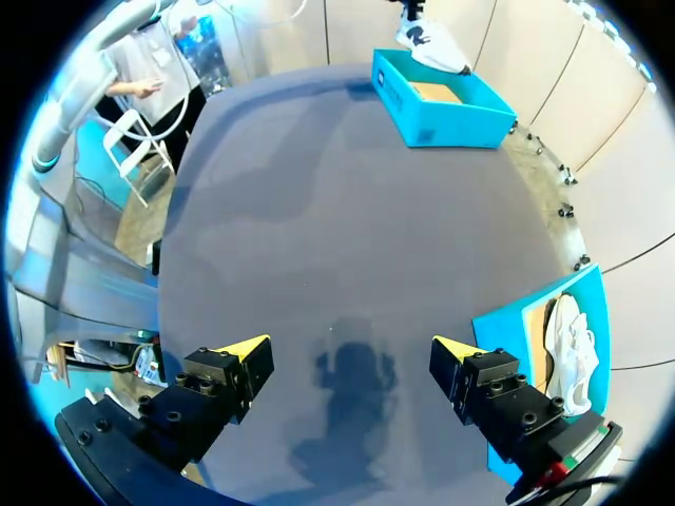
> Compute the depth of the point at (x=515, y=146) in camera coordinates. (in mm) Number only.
508
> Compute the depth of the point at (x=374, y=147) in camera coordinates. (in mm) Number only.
475
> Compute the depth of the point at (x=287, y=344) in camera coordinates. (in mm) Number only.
344
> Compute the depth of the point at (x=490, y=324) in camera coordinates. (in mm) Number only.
293
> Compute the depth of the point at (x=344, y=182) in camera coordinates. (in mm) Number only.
441
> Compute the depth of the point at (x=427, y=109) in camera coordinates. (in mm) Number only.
361
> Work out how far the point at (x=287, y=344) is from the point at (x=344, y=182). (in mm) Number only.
330
